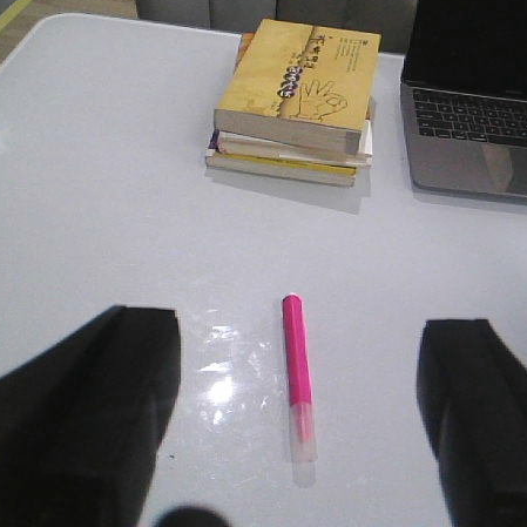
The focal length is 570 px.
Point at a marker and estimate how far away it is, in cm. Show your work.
Position in the image: (299, 383)
Opposite edges: (293, 295), (304, 461)
Span in pixels = sqrt((304 - 293)**2 + (461 - 295)**2) = 166 px
Physical span ~ 12.5 cm
Depth = focal length * physical span / span in pixels = 570 * 12.5 / 166 = 42.9 cm
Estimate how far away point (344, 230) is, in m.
0.54
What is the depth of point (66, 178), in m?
0.55
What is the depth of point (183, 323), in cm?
44.6
